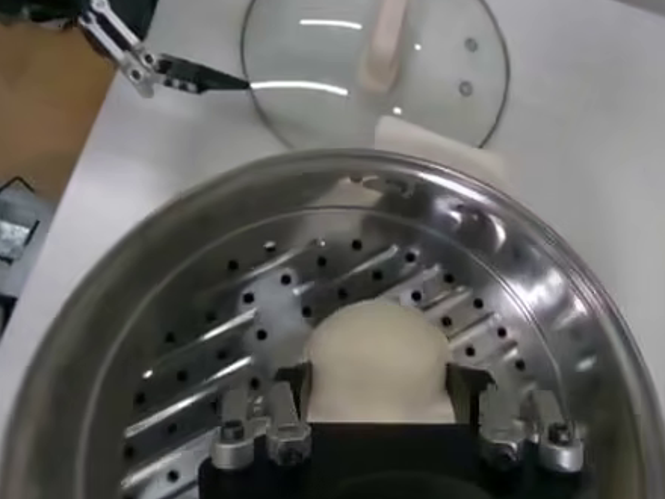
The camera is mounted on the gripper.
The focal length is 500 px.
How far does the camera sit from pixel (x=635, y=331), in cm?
47.2
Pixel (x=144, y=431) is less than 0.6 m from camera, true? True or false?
true
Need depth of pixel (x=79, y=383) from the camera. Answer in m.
0.243
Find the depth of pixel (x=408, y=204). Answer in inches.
11.2
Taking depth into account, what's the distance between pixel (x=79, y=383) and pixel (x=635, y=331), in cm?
48.1
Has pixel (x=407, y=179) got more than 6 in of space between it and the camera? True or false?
true
